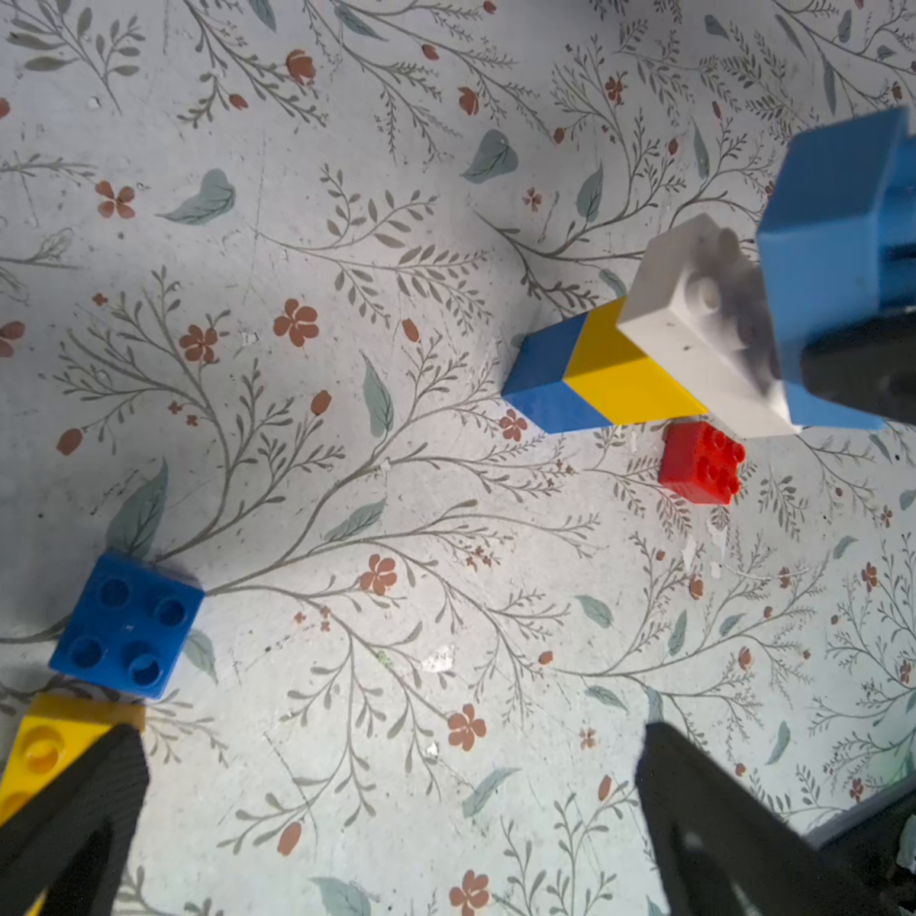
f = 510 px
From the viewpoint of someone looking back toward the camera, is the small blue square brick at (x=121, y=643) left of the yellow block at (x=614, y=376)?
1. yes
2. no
2
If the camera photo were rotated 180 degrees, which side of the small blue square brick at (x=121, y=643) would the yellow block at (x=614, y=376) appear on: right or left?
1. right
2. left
2
